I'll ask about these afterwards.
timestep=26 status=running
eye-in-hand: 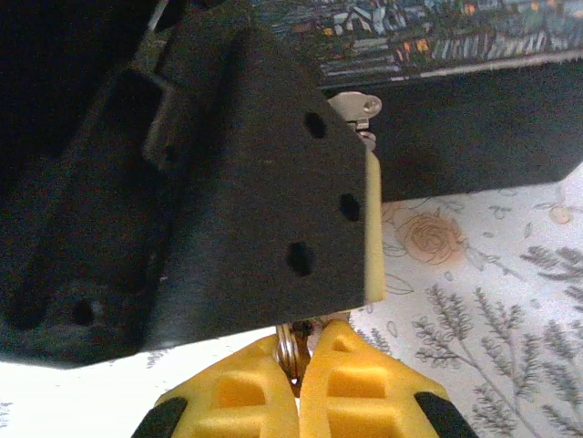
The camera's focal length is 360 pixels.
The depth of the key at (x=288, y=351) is 80mm.
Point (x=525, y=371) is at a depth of 147mm.
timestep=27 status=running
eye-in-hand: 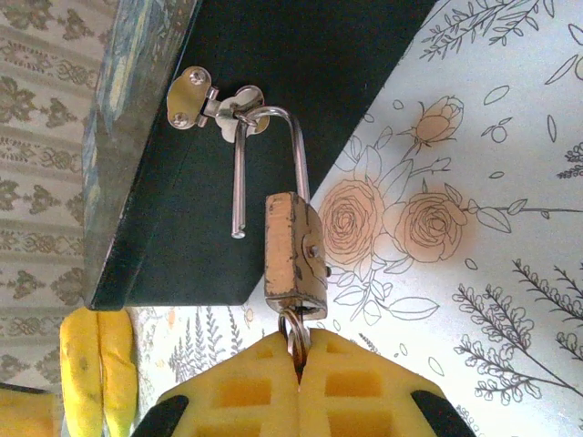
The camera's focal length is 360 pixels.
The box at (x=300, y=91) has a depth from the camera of 142mm.
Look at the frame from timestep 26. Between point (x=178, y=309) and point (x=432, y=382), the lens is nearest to point (x=178, y=309).
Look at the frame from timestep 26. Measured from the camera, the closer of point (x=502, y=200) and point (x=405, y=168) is point (x=405, y=168).
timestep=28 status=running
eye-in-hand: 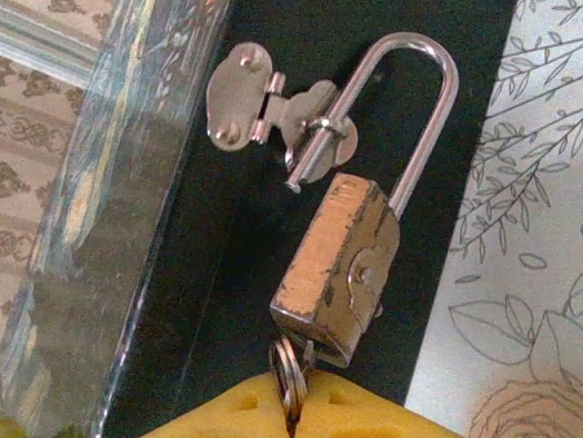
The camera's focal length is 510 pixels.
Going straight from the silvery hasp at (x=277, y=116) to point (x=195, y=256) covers 32mm.
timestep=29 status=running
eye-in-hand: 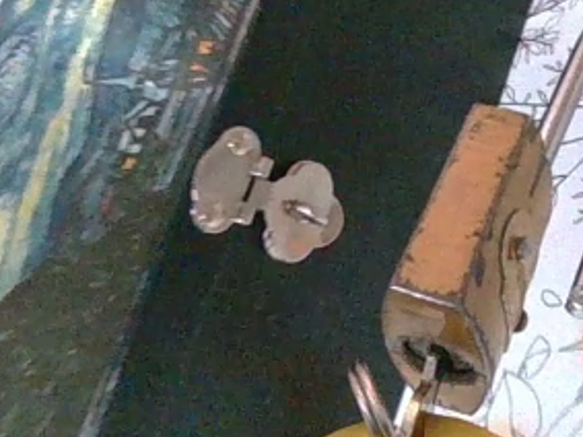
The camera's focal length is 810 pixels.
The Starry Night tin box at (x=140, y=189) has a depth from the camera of 181mm.
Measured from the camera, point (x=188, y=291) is 171mm away.
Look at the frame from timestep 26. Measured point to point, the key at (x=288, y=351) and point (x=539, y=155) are 140mm apart.
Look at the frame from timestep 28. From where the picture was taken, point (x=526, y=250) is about 128mm away.
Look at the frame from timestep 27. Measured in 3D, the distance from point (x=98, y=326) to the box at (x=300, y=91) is 349mm.
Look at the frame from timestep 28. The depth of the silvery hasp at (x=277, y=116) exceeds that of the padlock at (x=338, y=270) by 20mm.
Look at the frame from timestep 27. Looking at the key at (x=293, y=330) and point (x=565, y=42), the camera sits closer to the key at (x=293, y=330).
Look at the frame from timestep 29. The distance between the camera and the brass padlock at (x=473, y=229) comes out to 80mm.
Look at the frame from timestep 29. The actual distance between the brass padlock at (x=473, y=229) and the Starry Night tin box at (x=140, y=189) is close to 113mm.
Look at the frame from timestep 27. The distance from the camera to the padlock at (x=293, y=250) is 82mm.
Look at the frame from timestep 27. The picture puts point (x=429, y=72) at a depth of 139mm.
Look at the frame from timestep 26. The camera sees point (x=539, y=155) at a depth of 151mm.
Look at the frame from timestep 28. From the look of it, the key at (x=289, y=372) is 83mm from the camera.
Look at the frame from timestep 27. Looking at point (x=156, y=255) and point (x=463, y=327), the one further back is point (x=156, y=255).
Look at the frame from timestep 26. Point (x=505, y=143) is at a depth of 141mm.
